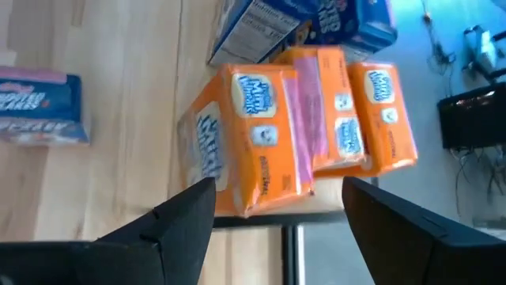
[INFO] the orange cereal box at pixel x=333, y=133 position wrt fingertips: Right by 31 millimeters, then up by 11 millimeters, then forward by 38 millimeters.
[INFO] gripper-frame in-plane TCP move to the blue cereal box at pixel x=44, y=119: Left by 185 millimeters, then up by 1 millimeter.
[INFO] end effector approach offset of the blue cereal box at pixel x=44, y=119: 104 millimeters.
